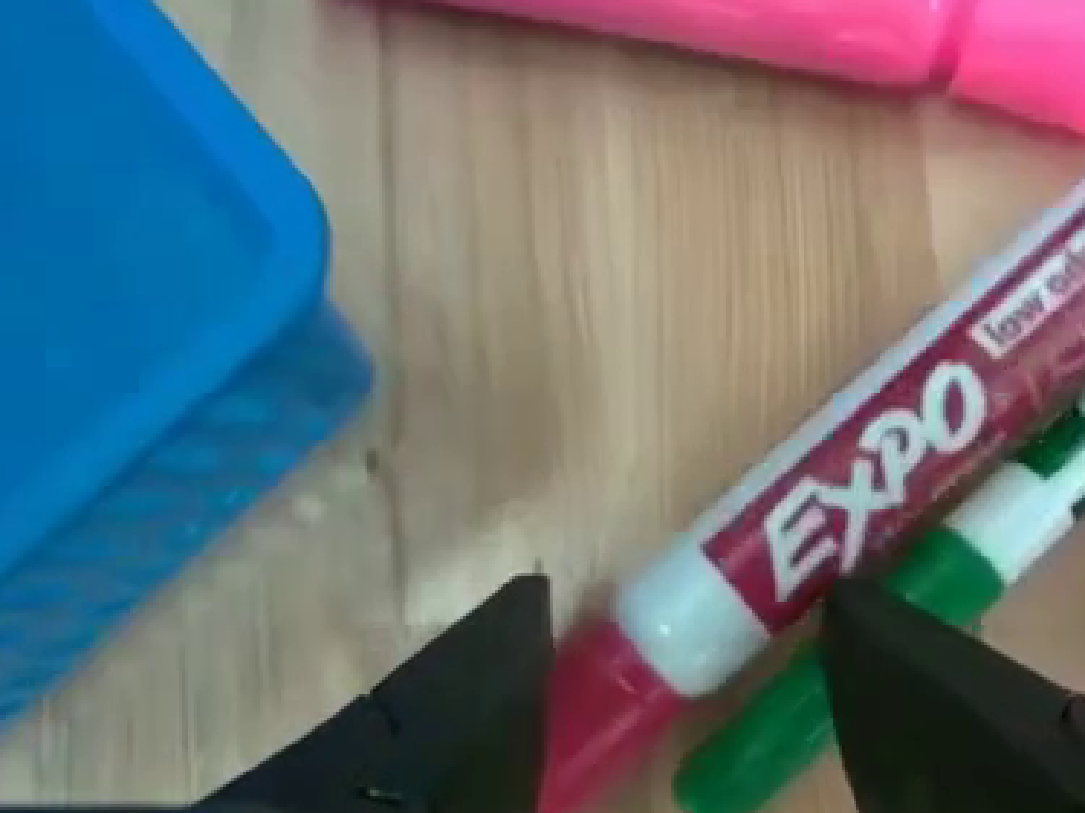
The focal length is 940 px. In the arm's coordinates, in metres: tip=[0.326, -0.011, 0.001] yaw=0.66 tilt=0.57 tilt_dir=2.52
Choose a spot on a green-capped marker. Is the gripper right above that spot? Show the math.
Green-capped marker: pixel (762, 750)
Going straight down, the gripper lands at: (694, 624)
Gap right in the image: about 0.008 m
Gap up in the image: about -0.015 m
Image right, in the arm's axes = (cos(yaw), sin(yaw)) = (cos(0.66), sin(0.66)) = (0.790, 0.613)
Image up, in the arm's axes = (-sin(yaw), cos(yaw)) = (-0.613, 0.790)
Move = gap right * image right + gap up * image up = 0.008 * (0.790, 0.613) + (-0.015) * (-0.613, 0.790) = (0.016, -0.007) m
New position = tip + move = (0.326, -0.011) + (0.016, -0.007) = (0.342, -0.018) m
Distance to move = sqrt(0.016^2 + (-0.007)^2) = 0.017 m
Lined up (within 0.02 m)? 0.017 < 0.02, so yes
